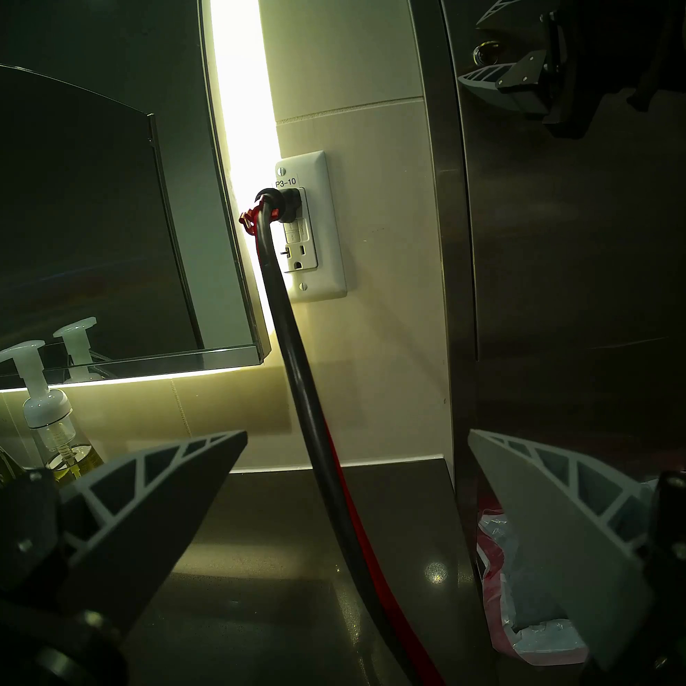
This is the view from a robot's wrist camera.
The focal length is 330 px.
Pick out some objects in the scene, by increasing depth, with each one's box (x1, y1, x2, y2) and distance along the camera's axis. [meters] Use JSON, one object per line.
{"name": "black power cord", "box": [240, 189, 444, 685], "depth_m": 0.109}
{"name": "white electrical outlet", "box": [271, 151, 347, 302], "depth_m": 0.283}

